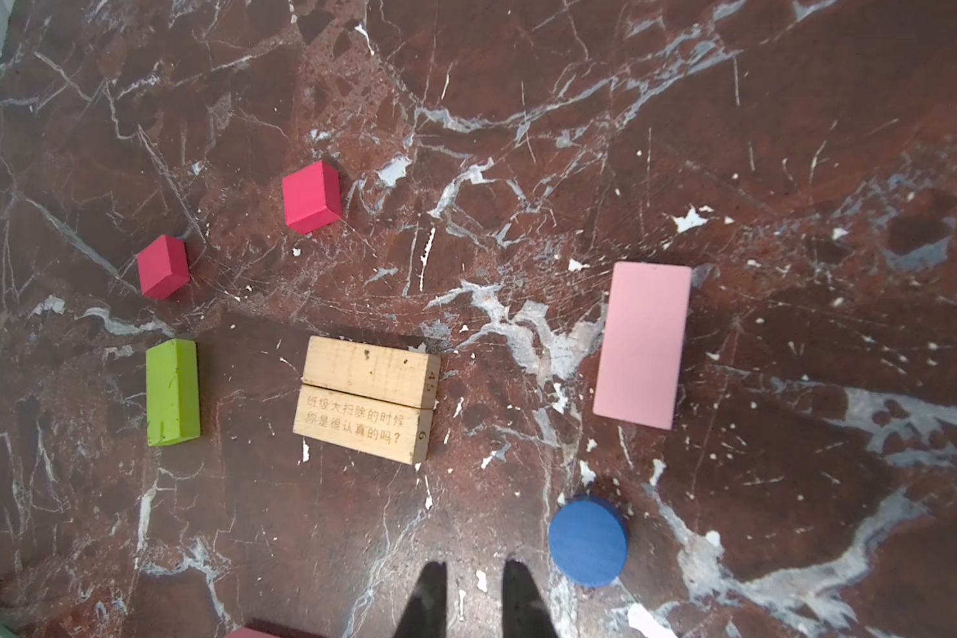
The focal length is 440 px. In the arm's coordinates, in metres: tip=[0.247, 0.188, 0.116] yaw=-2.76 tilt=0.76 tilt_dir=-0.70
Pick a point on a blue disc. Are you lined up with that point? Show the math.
Blue disc: pixel (590, 540)
Spot straight below the gripper: (564, 500)
Gap right in the image ~ 0.013 m
Gap up in the image ~ -0.012 m
Image right, in the arm's axes = (cos(yaw), sin(yaw)) = (cos(-2.76), sin(-2.76)) = (-0.928, -0.372)
Image up, in the arm's axes = (-sin(yaw), cos(yaw)) = (0.372, -0.928)
Move = gap right * image right + gap up * image up = 0.013 * (-0.928, -0.372) + (-0.012) * (0.372, -0.928) = (-0.017, 0.006) m
Goal = tip + move = (0.247, 0.188) + (-0.017, 0.006) = (0.230, 0.194) m
Length of the move = sqrt((-0.017)**2 + 0.006**2) = 0.018 m
Lined up (within 0.02 m)? 0.018 < 0.02, so yes
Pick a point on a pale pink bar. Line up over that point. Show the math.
Pale pink bar: pixel (643, 344)
Spot straight below the gripper: (564, 500)
Gap right in the image ~ 0.037 m
Gap up in the image ~ 0.060 m
Image right, in the arm's axes = (cos(yaw), sin(yaw)) = (cos(-2.76), sin(-2.76)) = (-0.928, -0.372)
Image up, in the arm's axes = (-sin(yaw), cos(yaw)) = (0.372, -0.928)
Move = gap right * image right + gap up * image up = 0.037 * (-0.928, -0.372) + 0.060 * (0.372, -0.928) = (-0.012, -0.069) m
Goal = tip + move = (0.247, 0.188) + (-0.012, -0.069) = (0.235, 0.119) m
Length of the move = sqrt((-0.012)**2 + (-0.069)**2) = 0.070 m
Lined up to begin with (within 0.02 m)? 0.070 >= 0.02, so no
